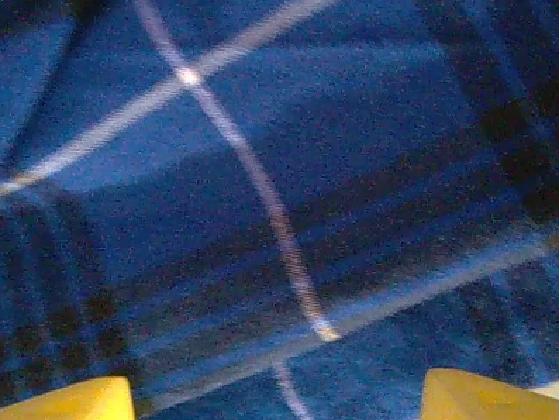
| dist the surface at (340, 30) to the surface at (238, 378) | 82 mm. |
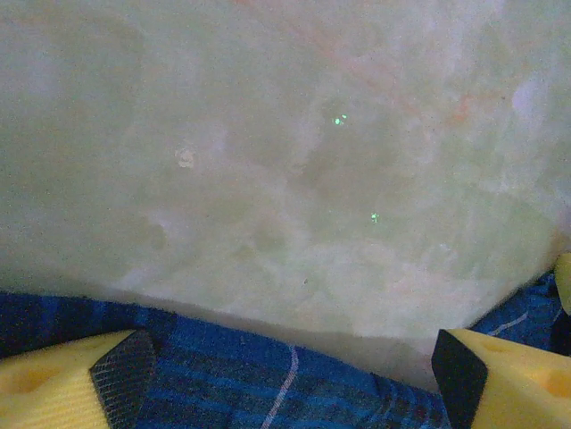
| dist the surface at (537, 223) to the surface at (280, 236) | 166 mm. |
